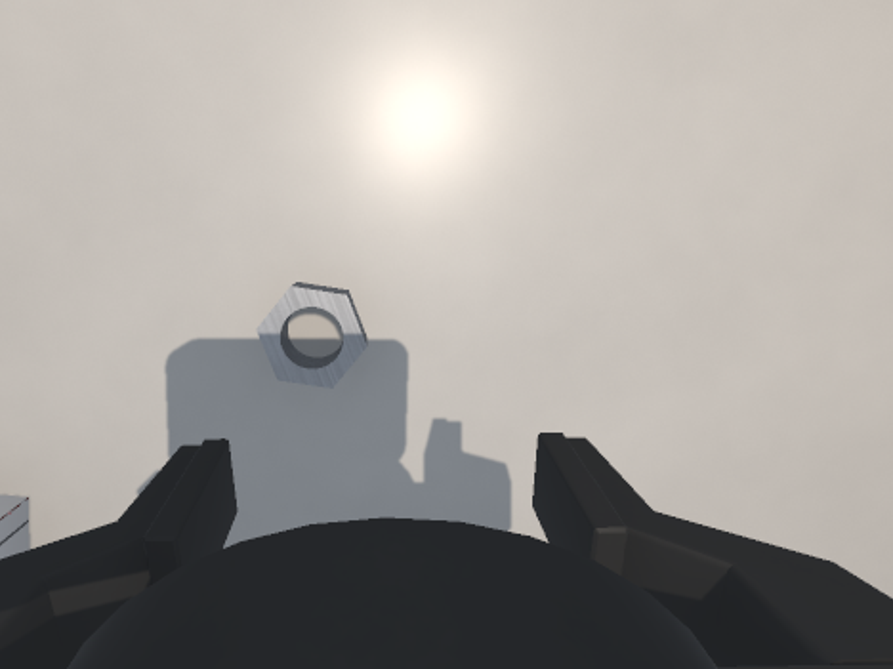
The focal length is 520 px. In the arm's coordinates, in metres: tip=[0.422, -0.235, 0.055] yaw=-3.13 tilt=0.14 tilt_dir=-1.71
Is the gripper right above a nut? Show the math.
Nut: at (298, 361)
Spot straight below the gripper: (376, 363)
Offset right in the picture ≈ -0.027 m
Offset up in the picture ≈ 0.005 m
Picture right, in the arm's axes = (cos(yaw), sin(yaw)) = (cos(-3.13), sin(-3.13)) = (-1.000, -0.012)
Picture up, in the arm's axes = (-sin(yaw), cos(yaw)) = (0.012, -1.000)
Move = offset right × picture right + offset up × picture up = -0.027 × (-1.000, -0.012) + 0.005 × (0.012, -1.000) = (0.027, -0.005) m
New position = tip + move = (0.422, -0.235) + (0.027, -0.005) = (0.449, -0.240) m
Distance to move = √(0.027² + (-0.005)²) = 0.027 m
Lined up (within 0.02 m)? 0.027 ≥ 0.02, so no
